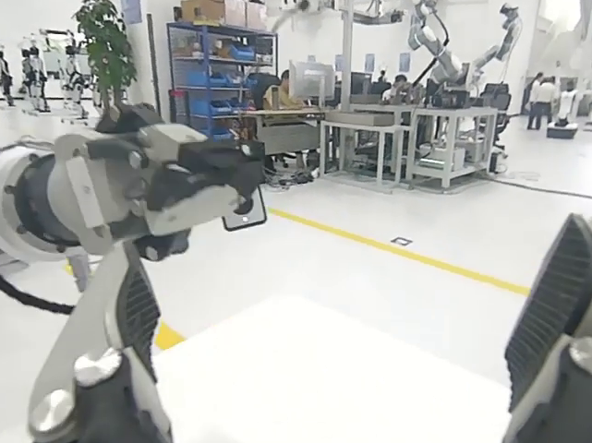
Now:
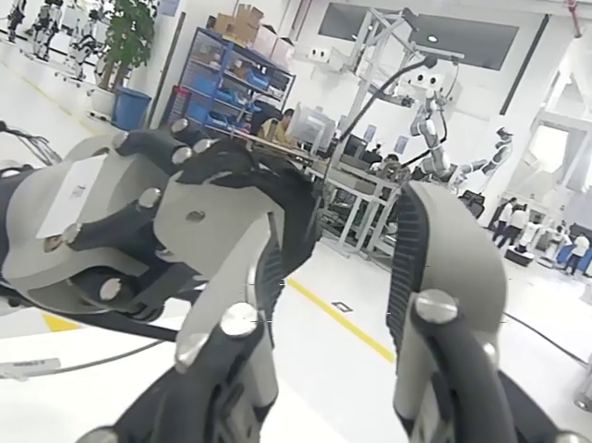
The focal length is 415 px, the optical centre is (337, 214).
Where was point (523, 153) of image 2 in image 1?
[535, 22]
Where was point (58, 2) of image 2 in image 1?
[34, 51]
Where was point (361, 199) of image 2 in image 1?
[384, 133]
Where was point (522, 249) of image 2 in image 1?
[563, 122]
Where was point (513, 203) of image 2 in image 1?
[539, 79]
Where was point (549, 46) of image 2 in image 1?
out of view
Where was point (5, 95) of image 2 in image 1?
hidden
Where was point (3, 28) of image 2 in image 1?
out of view
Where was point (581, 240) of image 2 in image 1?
out of view
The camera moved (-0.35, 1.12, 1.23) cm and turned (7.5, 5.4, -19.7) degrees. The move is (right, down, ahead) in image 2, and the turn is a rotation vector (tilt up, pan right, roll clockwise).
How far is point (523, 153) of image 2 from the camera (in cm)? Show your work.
Same point in image 1: (535, 22)
Lens distortion: small
With the camera's turn undone = (535, 22) rotated by (-7.5, -5.4, 19.7) degrees = (522, 154)
Shift in x = 522 − 523 = -1 px, too small to triangulate
Depth by eye ≈ 652.7 cm
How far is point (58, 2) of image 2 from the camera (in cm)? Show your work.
Same point in image 1: (34, 51)
Lens distortion: small
With the camera's turn undone = (34, 51) rotated by (-7.5, -5.4, 19.7) degrees = (57, 3)
Shift in x = 57 − 58 = -1 px, too small to triangulate
Depth by eye ≈ 631.9 cm
